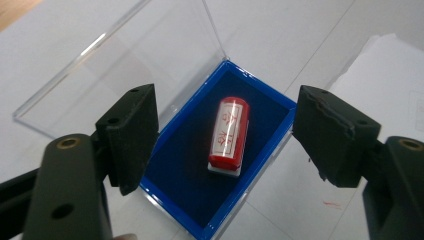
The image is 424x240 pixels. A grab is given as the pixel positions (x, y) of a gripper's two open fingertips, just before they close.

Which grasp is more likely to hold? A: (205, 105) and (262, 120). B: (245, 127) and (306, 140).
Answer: A

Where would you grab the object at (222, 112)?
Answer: [[199, 136], [255, 145]]

